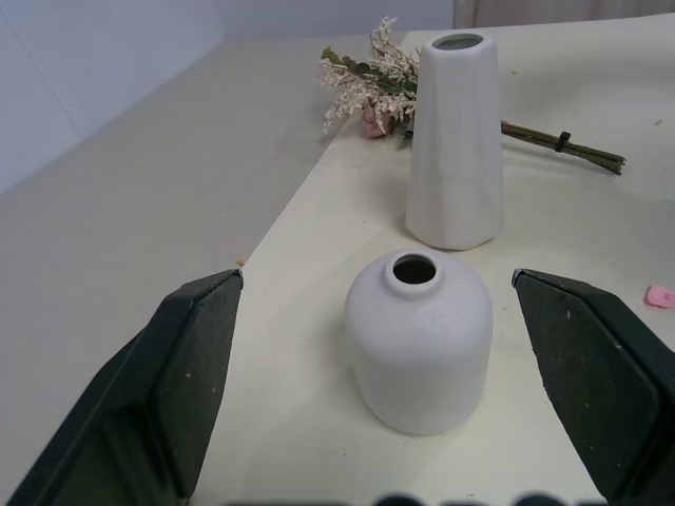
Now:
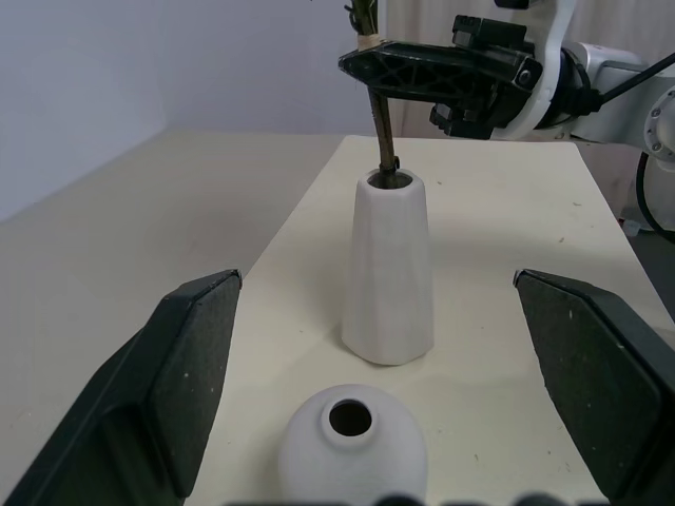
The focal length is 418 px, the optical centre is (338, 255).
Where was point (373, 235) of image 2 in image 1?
[438, 104]
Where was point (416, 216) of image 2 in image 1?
[485, 80]
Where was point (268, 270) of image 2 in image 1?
[330, 167]
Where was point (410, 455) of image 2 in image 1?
[476, 308]
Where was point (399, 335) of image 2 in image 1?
[465, 216]
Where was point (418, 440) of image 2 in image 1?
[484, 295]
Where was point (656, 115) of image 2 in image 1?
out of view
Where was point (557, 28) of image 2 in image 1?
out of view
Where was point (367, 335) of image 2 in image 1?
[432, 217]
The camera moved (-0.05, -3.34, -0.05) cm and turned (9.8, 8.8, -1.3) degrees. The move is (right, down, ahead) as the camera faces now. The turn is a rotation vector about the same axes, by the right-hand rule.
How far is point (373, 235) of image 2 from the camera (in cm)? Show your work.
In image 1: (438, 104)
Lens distortion: small
Corrected for the turn = (438, 104) rotated by (-9.8, -8.8, 1.3) degrees = (371, 185)
Parallax in y = 185 − 235 = -50 px
Pixels from centre = 185 − 255 = -70 px
Depth = (focal length × move down − pixels from centre × move ahead) ÷ parallax = (418 × (-3.34) − (-70) × (-0.05)) ÷ (-50) = (-1396.12 − 3.5) ÷ (-50) = -1399.62 ÷ (-50) = 28.0 cm
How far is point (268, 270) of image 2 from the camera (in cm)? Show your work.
In image 1: (330, 167)
Lens distortion: small
Corrected for the turn = (330, 167) rotated by (-9.8, -8.8, 1.3) degrees = (267, 238)
Parallax in y = 238 − 270 = -32 px
Pixels from centre = 238 − 255 = -17 px
Depth = (focal length × move down − pixels from centre × move ahead) ÷ parallax = (418 × (-3.34) − (-17) × (-0.05)) ÷ (-32) = (-1396.12 − 0.85) ÷ (-32) = -1396.97 ÷ (-32) = 43.7 cm
